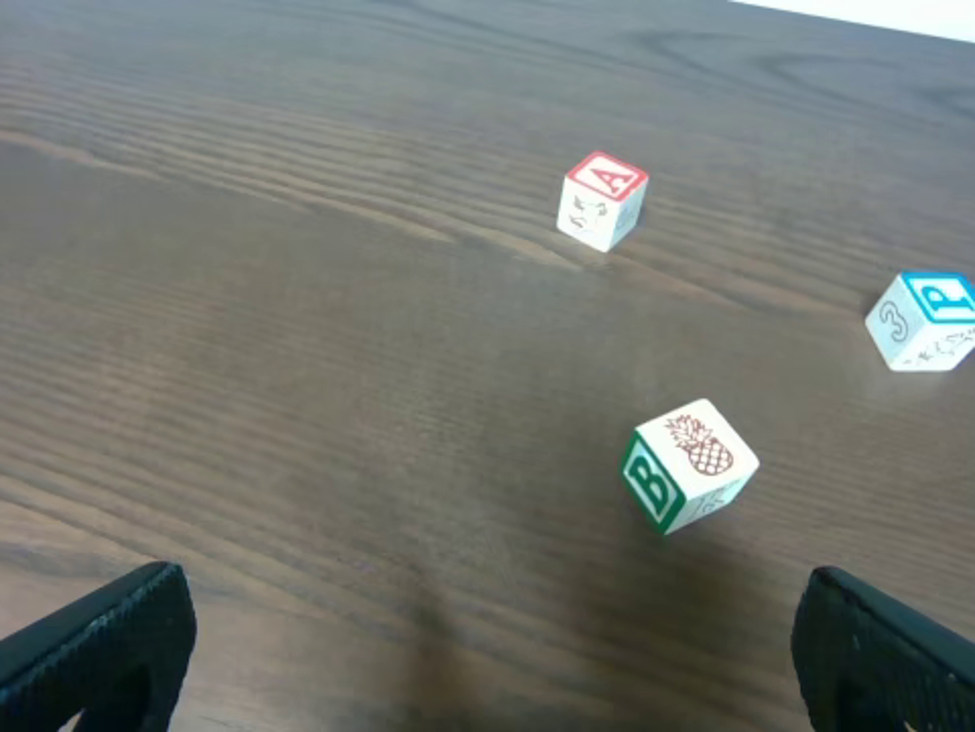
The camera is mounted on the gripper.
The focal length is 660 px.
the cube at column 689, row 460 side relative to gripper (left/right): Right
